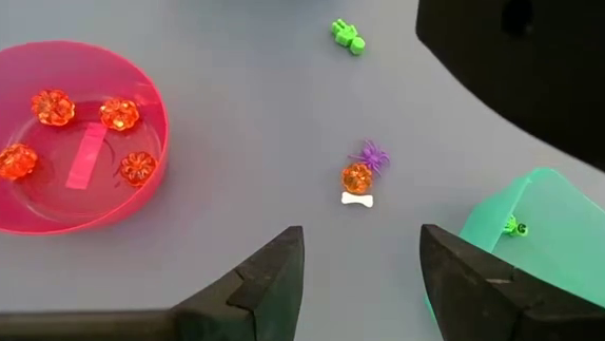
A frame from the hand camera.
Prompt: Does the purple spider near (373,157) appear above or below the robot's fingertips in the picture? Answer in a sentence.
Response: The purple spider near (373,157) appears above the robot's fingertips in the picture.

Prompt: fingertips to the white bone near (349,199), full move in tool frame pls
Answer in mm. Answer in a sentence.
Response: Shift 5 mm to the right, 44 mm down and 149 mm forward.

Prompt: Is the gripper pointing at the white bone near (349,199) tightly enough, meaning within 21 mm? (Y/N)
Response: N

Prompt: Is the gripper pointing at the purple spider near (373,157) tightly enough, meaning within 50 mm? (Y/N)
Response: Y

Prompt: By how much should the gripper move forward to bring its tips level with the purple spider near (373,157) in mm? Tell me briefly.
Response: Approx. 177 mm.

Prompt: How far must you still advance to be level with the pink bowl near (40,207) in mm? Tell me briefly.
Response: Roughly 104 mm ahead of the tips.

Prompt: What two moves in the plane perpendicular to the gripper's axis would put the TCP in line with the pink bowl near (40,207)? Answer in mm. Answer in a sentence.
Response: The sideways and vertical offset from the gripper's axis to the pink bowl near (40,207) is 196 mm to the left and 32 mm down.

